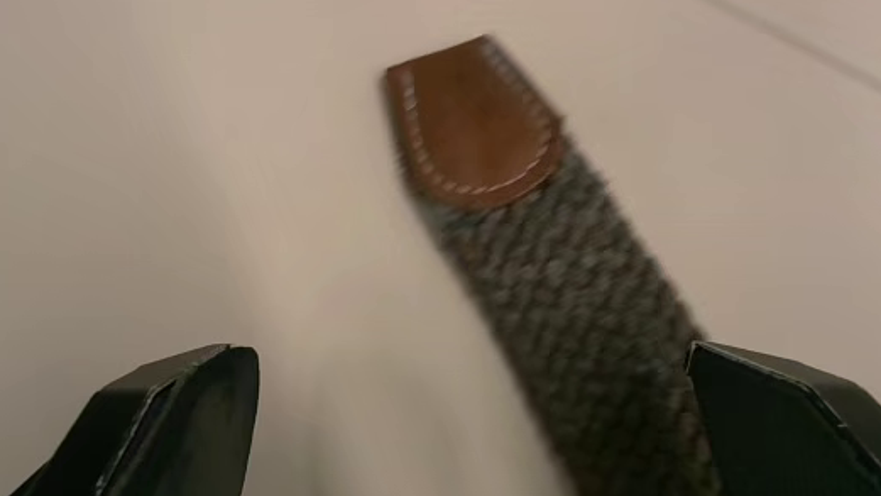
Q: In the real world, how wide is the brown strap, in centimetres? Tell me briefly.
A: A grasp on the brown strap requires a jaw opening of about 2.9 centimeters.
Q: What's the camera's distance to the brown strap, in centimetres? Tell me briefly.
A: The brown strap is at a depth of 13.2 centimeters.
